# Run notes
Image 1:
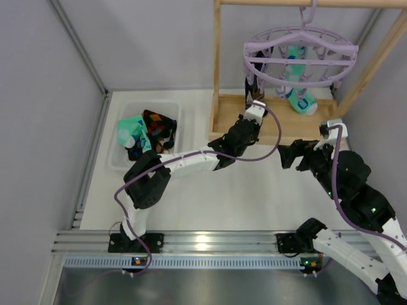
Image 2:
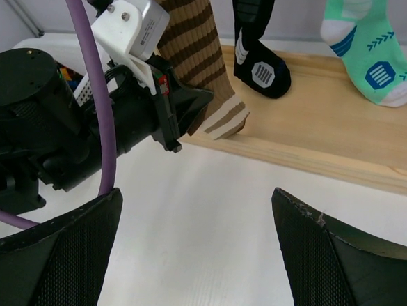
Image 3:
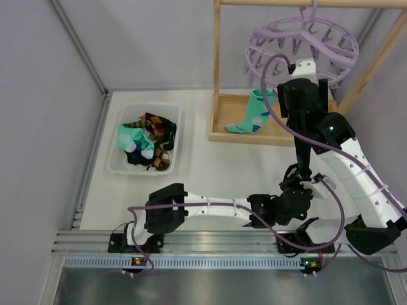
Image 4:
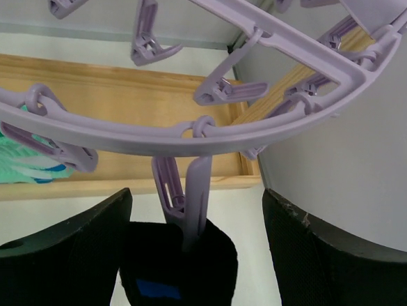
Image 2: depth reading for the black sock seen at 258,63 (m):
0.541
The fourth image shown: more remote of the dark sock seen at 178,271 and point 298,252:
dark sock seen at 178,271
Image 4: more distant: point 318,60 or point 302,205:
point 302,205
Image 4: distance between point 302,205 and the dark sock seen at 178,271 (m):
0.495
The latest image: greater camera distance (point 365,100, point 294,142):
point 294,142
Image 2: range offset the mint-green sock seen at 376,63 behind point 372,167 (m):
0.078
